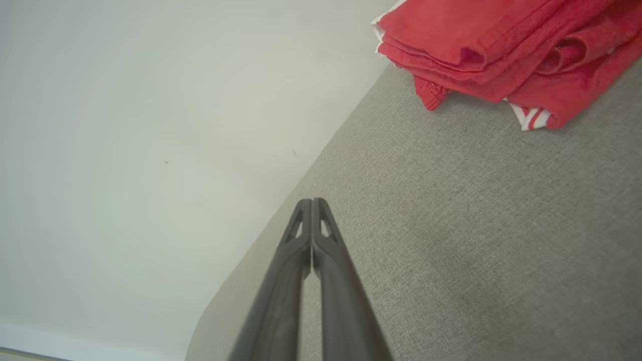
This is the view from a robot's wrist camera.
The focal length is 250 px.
Tell me by how much the surface at x=274, y=158 is farther from the camera than the surface at x=400, y=176. Roughly is fine. Don't use digits. Fourteen inches
How far away from the viewer does the surface at x=520, y=224 sit? Roughly is fine. Don't use digits. Six inches
Which is nearer in depth, the surface at x=334, y=107 or the surface at x=132, y=318? The surface at x=334, y=107
How far back from the lens is the surface at x=221, y=167? Roughly is fine. Don't use digits. Twenty-four inches
